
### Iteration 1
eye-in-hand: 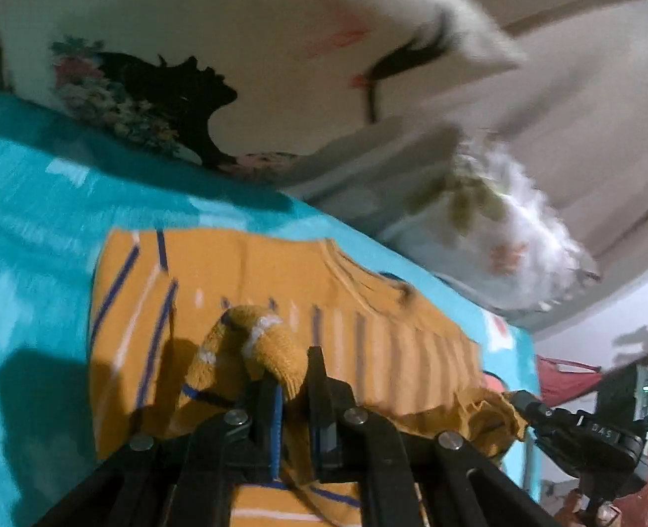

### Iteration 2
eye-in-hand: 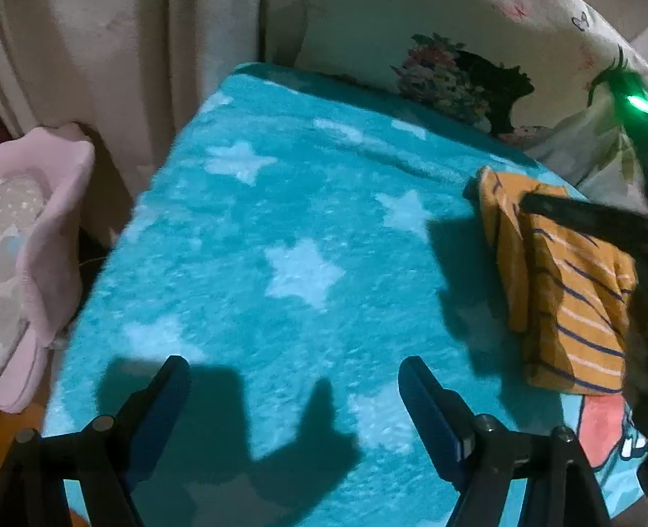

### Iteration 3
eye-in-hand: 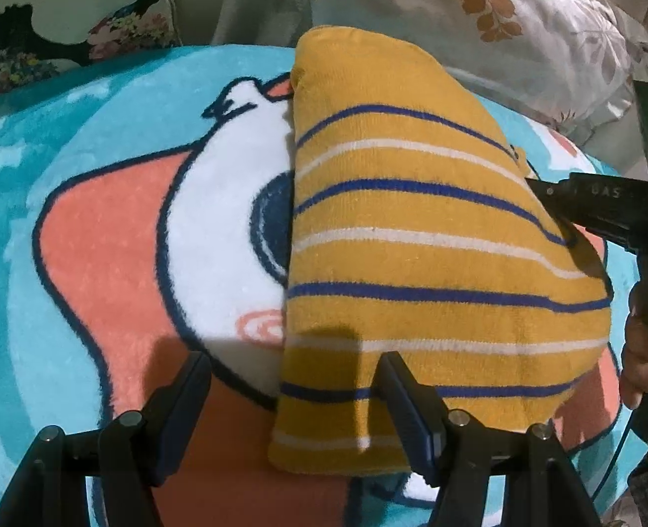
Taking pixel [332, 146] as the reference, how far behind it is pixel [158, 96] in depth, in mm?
About 63 mm further away.
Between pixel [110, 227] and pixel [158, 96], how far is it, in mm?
Just about 125 mm.
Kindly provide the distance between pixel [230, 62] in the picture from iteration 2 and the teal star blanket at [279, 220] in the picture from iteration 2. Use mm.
Somewhere around 242 mm.
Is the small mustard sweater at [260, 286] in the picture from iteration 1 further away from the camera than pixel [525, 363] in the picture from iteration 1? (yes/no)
No
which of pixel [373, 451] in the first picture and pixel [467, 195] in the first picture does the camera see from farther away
Looks like pixel [467, 195] in the first picture.
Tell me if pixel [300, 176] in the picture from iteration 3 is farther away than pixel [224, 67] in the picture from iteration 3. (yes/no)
No
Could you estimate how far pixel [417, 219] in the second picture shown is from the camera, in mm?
The depth is 256 mm.
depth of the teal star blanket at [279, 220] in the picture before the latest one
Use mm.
Approximately 225 mm.
